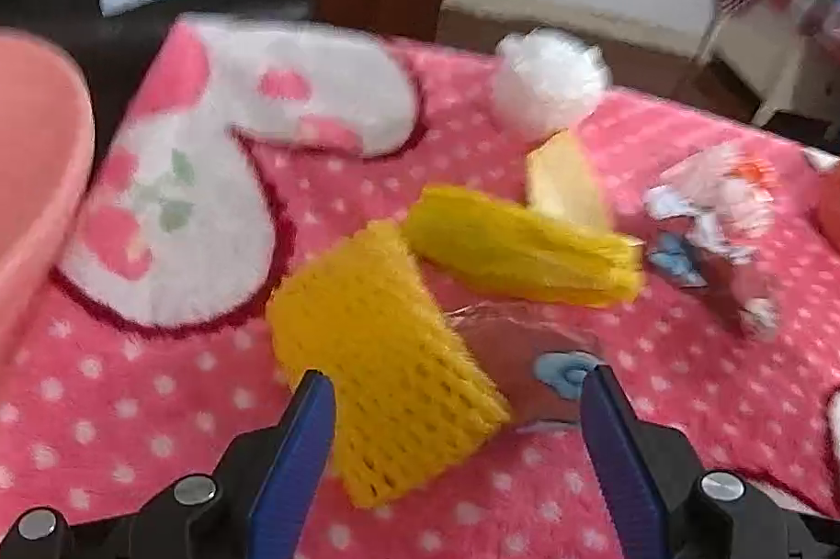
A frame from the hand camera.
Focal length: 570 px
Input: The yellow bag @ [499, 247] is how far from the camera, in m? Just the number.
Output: 0.22
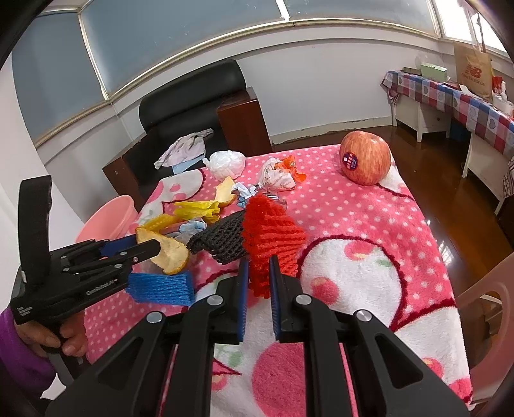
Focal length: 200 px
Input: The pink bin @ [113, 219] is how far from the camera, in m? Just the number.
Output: 0.45
